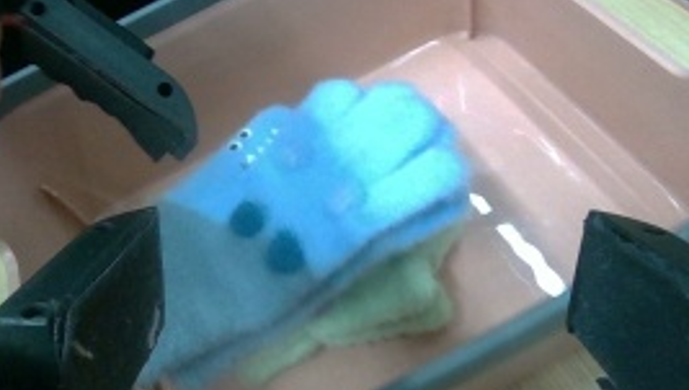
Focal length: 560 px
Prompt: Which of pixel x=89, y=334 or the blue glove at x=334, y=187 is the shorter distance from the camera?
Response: pixel x=89, y=334

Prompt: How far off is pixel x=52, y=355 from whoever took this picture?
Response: Depth: 2.3 inches.

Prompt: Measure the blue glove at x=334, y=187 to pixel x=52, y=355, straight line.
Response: They're about 5.3 inches apart.

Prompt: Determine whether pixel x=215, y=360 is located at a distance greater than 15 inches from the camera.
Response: no

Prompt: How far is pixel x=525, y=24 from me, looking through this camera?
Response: Roughly 10.9 inches from the viewpoint.

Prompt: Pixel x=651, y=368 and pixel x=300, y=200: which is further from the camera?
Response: Pixel x=300, y=200, by depth.

